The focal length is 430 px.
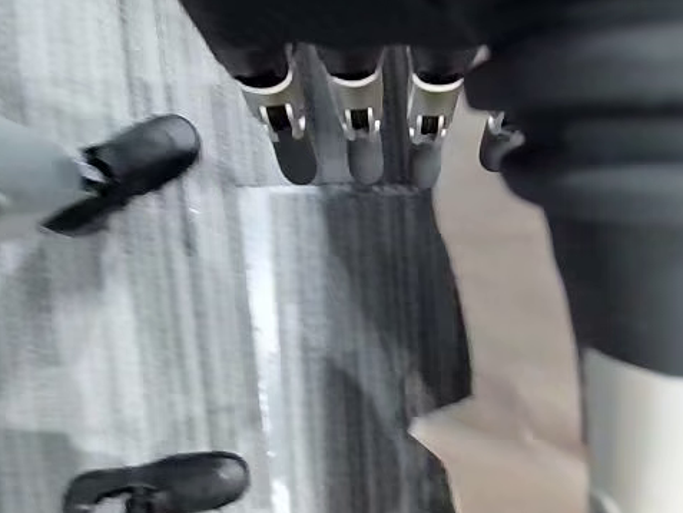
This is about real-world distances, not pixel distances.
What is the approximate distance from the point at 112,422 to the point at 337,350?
28.4cm

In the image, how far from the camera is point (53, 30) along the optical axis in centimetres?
51.3

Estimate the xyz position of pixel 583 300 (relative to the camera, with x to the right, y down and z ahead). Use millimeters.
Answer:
(36, 7, 62)

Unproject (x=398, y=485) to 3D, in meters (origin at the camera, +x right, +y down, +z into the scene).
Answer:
(0.087, 0.341, 0.652)

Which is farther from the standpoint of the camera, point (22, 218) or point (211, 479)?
point (211, 479)

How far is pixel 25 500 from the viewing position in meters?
0.554

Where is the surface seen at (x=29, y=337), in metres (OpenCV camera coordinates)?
(-0.358, 0.093, 0.544)

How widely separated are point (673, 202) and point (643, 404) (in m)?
0.031

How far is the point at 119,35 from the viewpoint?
0.526 metres

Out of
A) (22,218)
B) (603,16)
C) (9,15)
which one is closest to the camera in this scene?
(603,16)

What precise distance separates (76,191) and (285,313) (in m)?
0.273

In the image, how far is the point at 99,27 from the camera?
521 mm

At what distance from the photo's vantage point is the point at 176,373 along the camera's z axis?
574 millimetres

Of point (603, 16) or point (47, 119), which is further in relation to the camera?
point (47, 119)

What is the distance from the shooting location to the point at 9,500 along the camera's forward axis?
55.1 centimetres

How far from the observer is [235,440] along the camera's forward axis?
59.2 cm

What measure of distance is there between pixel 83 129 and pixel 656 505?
23.68 inches

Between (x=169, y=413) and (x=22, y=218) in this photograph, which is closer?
(x=22, y=218)

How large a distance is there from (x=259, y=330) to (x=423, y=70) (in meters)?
0.512

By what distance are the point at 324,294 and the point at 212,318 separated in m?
0.146

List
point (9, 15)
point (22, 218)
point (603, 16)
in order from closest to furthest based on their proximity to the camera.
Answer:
point (603, 16) < point (22, 218) < point (9, 15)

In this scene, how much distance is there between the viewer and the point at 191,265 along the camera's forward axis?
1.872 ft

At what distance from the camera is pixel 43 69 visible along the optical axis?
20.18 inches
